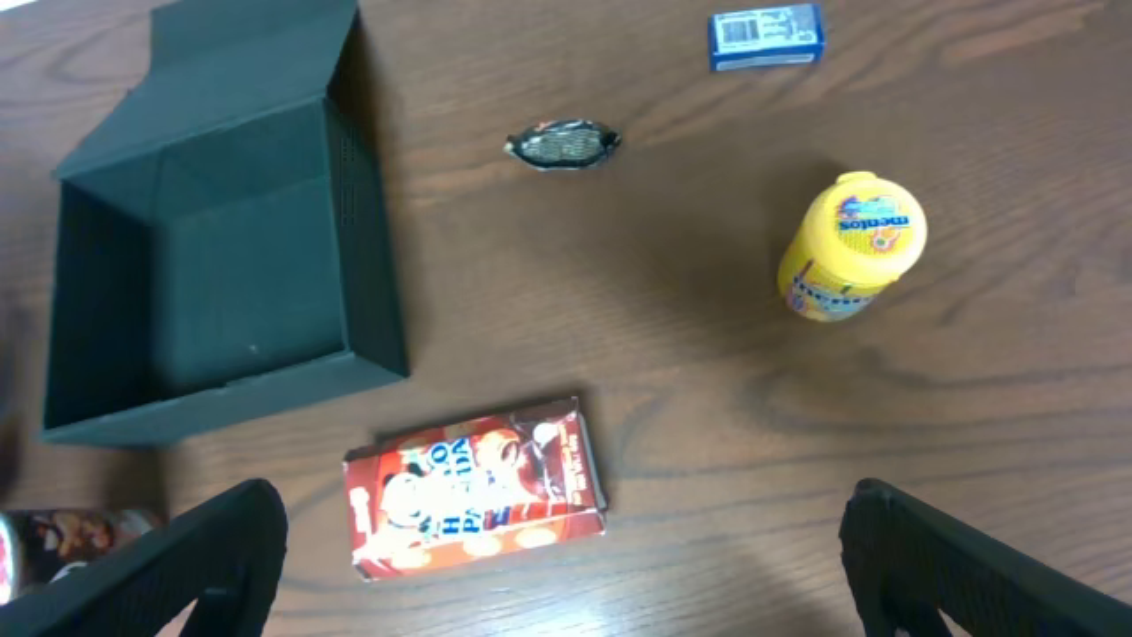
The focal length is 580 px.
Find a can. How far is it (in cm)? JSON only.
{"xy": [57, 538], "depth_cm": 31.1}
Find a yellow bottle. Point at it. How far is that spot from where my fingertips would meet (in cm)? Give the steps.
Where the fingertips would meet: at (559, 526), depth ≈ 9.5 cm
Yellow bottle: at (858, 241), depth ≈ 28.1 cm
Forward = object depth - fingertip depth = 28.1 - 9.5 = 18.6 cm
Right of the fingertips ≈ 14.7 cm
Down from the fingertips ≈ -7.1 cm
Total distance = √(forward² + right² + down²) = √(18.6² + 14.7² + (-7.1)²) = 24.7 cm
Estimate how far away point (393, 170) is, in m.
0.44
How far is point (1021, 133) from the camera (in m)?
0.38
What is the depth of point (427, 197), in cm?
43.3
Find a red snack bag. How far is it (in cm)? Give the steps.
Pixel: (473, 489)
Edges: (351, 516), (593, 464)
Apparent span = √((593 - 351)² + (516 - 464)²) = 248 px
Physical span ≈ 14.0 cm
Distance = focal length · physical span / apparent span = 580 · 14.0 / 248 = 32.7 cm
